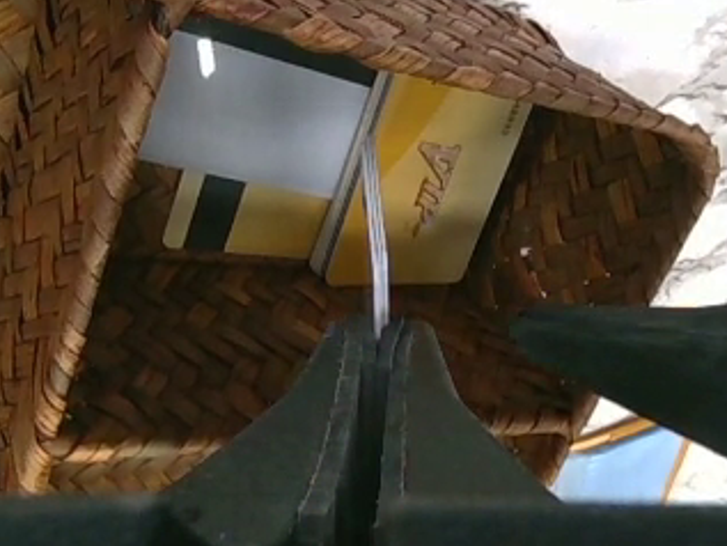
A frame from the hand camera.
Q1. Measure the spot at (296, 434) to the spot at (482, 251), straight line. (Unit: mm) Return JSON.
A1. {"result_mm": 211}

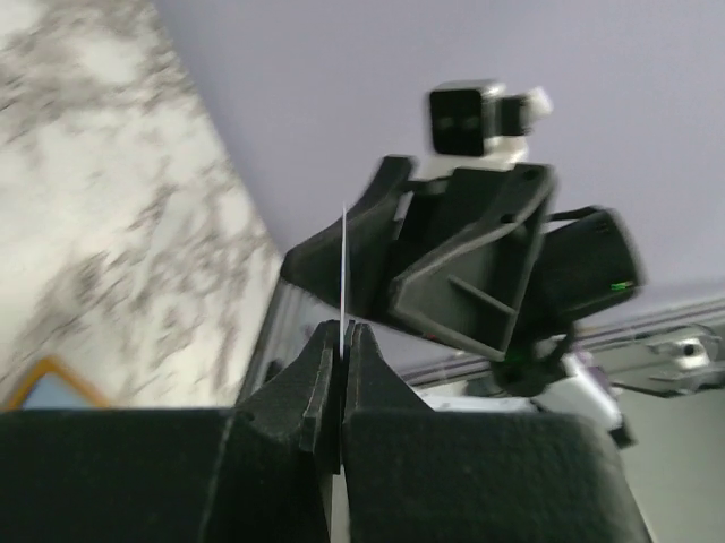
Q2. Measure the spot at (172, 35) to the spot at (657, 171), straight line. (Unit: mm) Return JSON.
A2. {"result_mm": 691}

